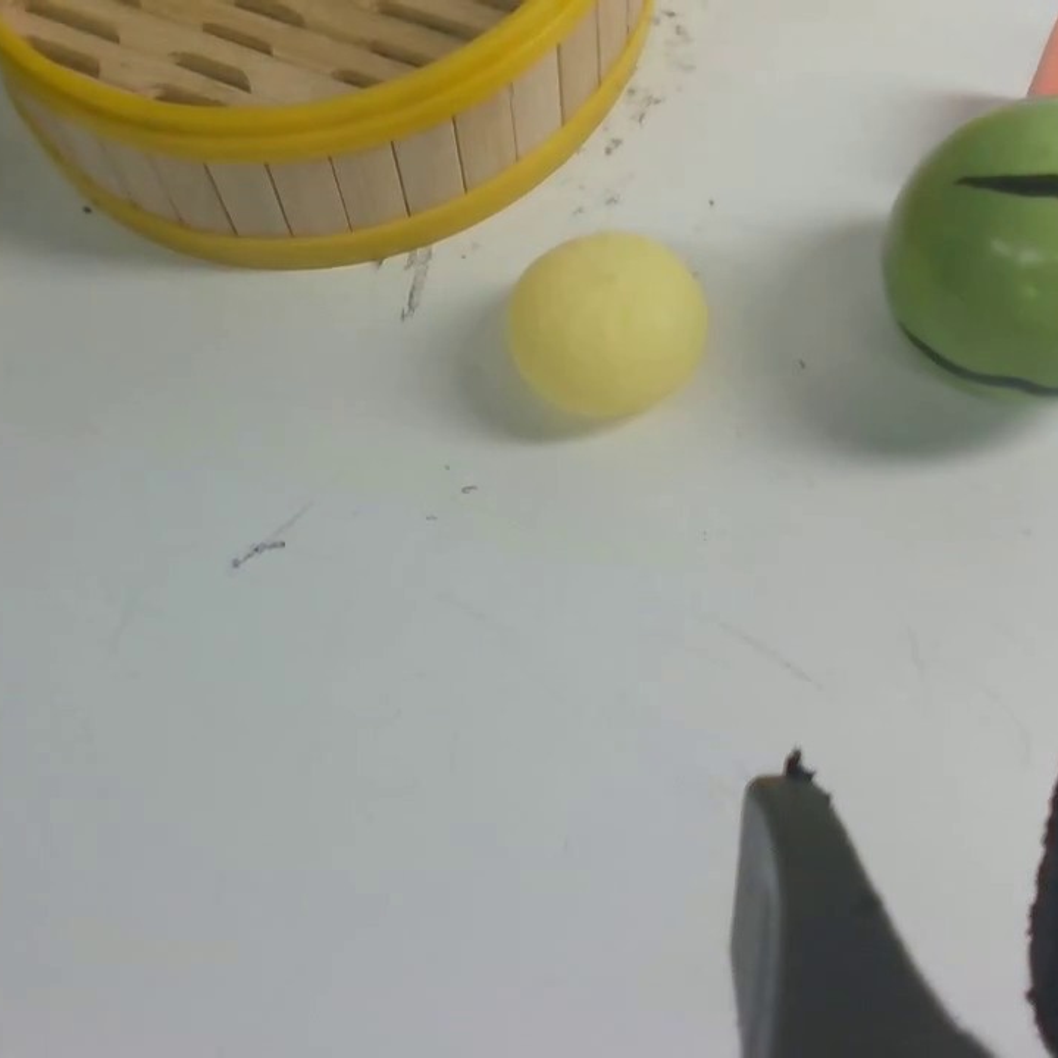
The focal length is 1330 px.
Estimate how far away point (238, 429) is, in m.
0.397
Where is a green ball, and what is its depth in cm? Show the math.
Pixel: (1048, 252)
Edge pixels: (1043, 97), (1052, 394)
Size in pixels = √((1052 - 1043)² + (394 - 97)²) = 297 px
True size ≈ 7.0 cm
Depth = focal length · true size / size in pixels = 1330 · 7.0 / 297 = 31.3 cm
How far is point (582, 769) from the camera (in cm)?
34.5
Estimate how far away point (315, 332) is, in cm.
40.6
